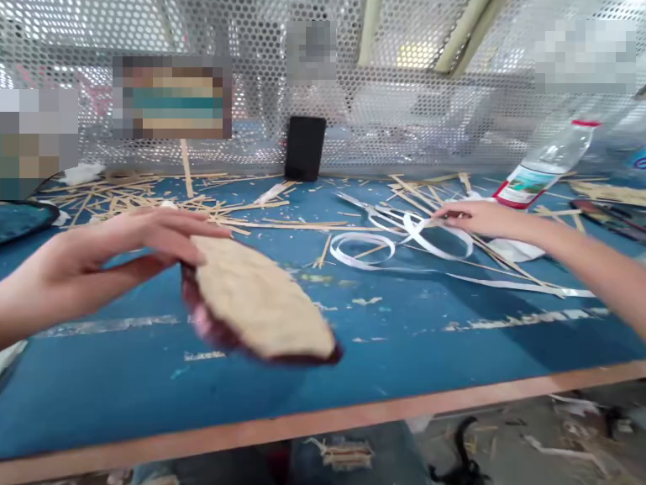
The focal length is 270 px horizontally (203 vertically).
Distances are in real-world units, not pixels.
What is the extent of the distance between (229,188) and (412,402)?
1.700 feet

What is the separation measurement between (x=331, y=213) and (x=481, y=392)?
0.36 metres

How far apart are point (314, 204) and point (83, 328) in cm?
41.5

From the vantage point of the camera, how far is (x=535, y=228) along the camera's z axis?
34.8 cm

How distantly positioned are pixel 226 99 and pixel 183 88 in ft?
0.23

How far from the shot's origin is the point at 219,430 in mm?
203

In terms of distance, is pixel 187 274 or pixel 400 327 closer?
pixel 187 274

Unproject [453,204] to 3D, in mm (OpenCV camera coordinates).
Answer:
(194, -77, 438)

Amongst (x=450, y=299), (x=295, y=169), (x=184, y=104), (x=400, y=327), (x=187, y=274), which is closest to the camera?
(x=187, y=274)

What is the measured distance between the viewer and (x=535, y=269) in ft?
1.44

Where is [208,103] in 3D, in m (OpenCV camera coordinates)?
(-0.196, -0.316, 0.430)

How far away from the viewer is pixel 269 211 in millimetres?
474

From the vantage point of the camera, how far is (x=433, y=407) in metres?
0.24

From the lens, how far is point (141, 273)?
15.6 cm

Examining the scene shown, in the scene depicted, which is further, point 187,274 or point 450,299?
point 450,299

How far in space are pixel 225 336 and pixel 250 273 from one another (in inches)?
3.95

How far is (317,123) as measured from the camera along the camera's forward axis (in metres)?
0.53

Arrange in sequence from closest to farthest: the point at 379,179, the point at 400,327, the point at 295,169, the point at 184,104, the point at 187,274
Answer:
the point at 187,274 → the point at 400,327 → the point at 184,104 → the point at 295,169 → the point at 379,179

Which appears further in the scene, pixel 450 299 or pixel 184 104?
pixel 184 104

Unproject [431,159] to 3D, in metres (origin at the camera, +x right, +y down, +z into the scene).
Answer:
(0.294, -0.308, 0.792)

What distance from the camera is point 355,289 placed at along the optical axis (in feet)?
1.13

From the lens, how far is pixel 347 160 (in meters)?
0.74

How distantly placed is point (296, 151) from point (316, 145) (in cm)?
4.4
